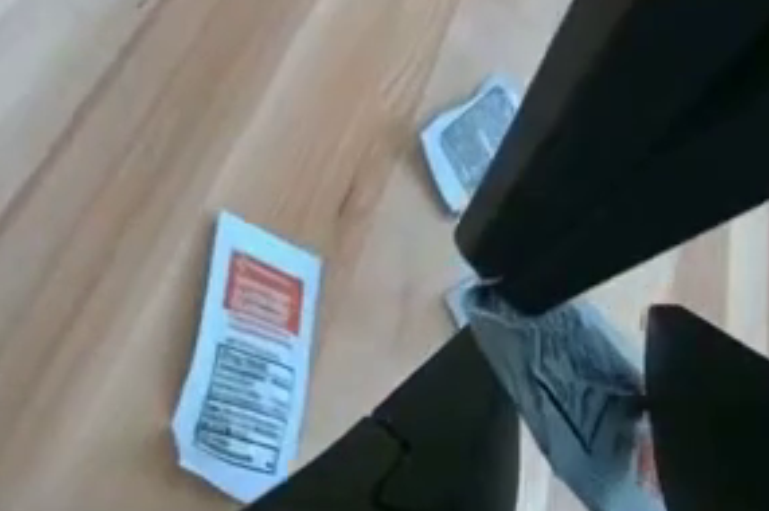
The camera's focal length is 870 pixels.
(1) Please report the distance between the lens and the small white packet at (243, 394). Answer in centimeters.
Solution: Depth: 19.4cm.
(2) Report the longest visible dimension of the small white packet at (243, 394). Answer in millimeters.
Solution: Maybe 60mm.
